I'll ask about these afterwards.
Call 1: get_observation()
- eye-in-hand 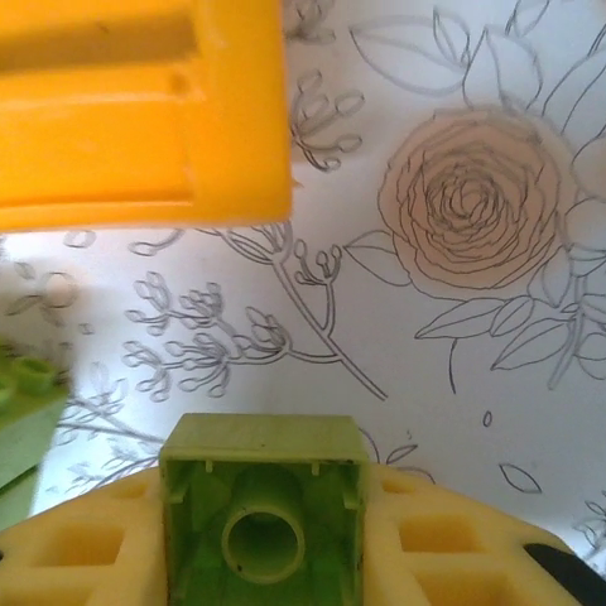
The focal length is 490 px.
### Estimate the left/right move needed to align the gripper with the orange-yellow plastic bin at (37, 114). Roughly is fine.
left 3 centimetres

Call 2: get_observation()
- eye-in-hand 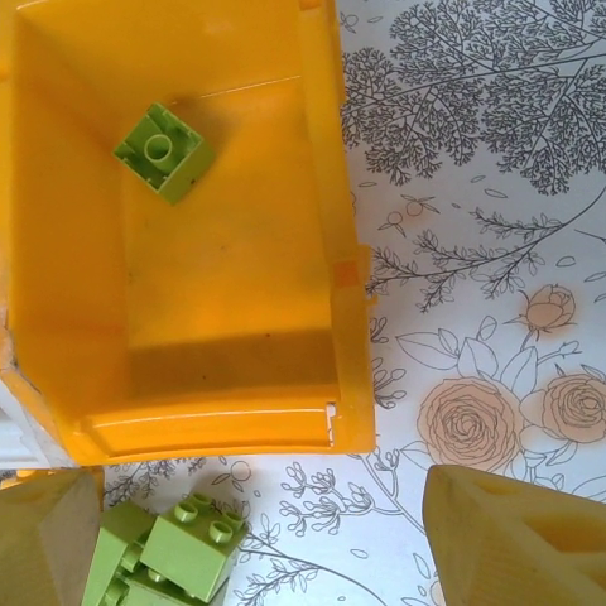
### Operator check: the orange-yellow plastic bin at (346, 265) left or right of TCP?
right

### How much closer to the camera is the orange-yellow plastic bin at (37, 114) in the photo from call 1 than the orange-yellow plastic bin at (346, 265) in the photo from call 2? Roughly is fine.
7 centimetres

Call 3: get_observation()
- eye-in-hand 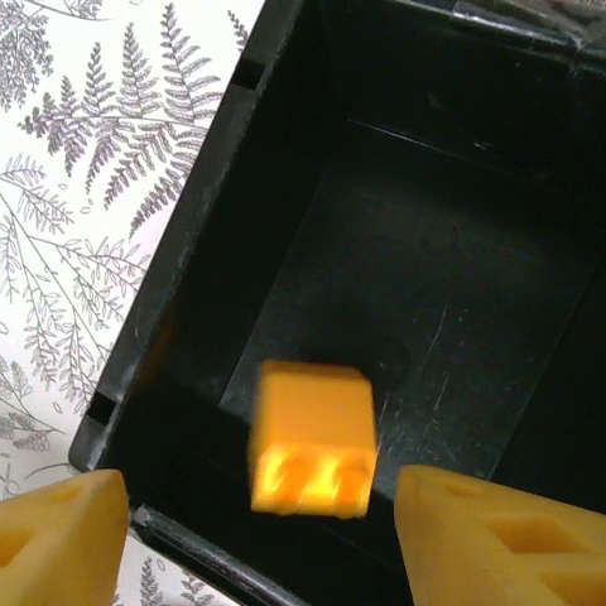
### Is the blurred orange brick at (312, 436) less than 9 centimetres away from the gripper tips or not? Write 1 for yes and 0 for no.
1

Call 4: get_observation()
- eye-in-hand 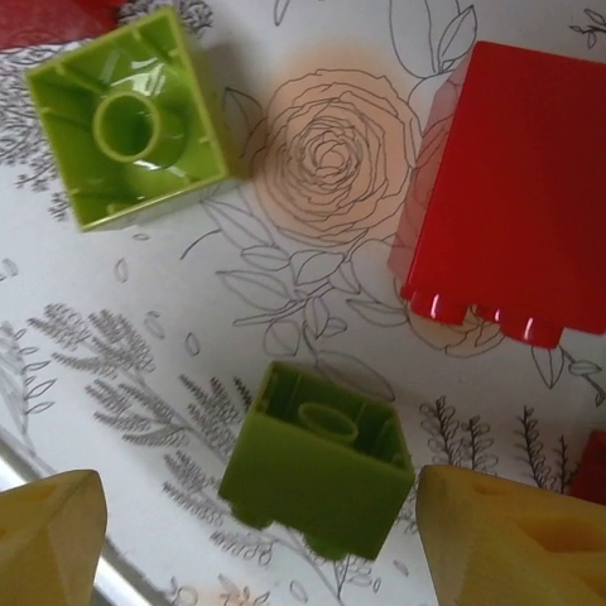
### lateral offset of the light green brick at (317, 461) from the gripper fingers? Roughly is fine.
right 1 centimetre

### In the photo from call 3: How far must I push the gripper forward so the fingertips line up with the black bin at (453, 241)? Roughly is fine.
approximately 10 centimetres

